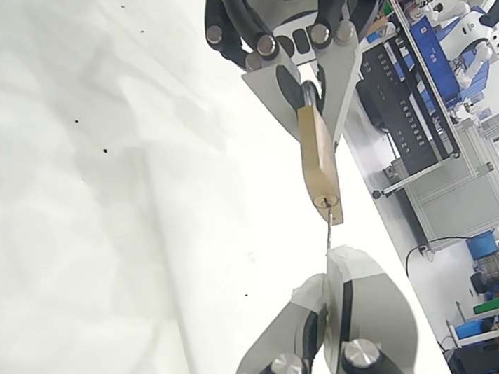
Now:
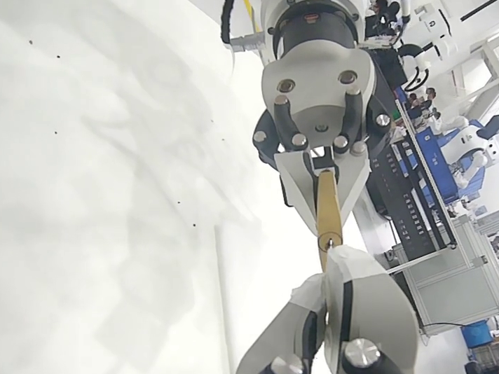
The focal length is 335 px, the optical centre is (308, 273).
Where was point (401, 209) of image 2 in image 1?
[399, 118]
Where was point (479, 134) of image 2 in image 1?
[481, 21]
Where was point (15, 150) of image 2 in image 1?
out of view
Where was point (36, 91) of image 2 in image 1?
out of view
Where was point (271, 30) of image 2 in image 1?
out of view
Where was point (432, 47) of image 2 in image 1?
out of view
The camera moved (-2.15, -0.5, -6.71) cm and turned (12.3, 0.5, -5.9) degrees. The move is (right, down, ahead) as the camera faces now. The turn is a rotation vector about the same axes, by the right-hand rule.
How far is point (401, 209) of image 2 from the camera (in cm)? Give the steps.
Same point in image 1: (399, 118)
Lens distortion: small
With the camera's turn undone = (399, 118) rotated by (-12.3, -0.5, 5.9) degrees = (401, 208)
Parallax in y = 208 - 209 = -1 px, too small to triangulate
Depth ≈ 290.4 cm
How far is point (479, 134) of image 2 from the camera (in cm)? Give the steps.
Same point in image 1: (481, 21)
Lens distortion: too large to triangulate
Depth ≈ 325.9 cm
